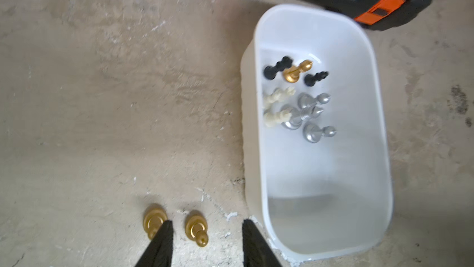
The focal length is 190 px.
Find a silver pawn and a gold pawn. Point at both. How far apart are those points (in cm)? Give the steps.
Silver pawn: at (312, 132), depth ≈ 26.1 cm
Gold pawn: at (291, 74), depth ≈ 26.0 cm
Offset in the image plane ≈ 7.9 cm
Depth offset = 26.1 − 26.0 = 0.1 cm
Straight-line distance = √(offset in the image plane² + depth offset²) = √(7.9² + 0.1²) = 7.9 cm
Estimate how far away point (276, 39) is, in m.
0.26
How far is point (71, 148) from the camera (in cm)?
19.6
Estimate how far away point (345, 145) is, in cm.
25.9
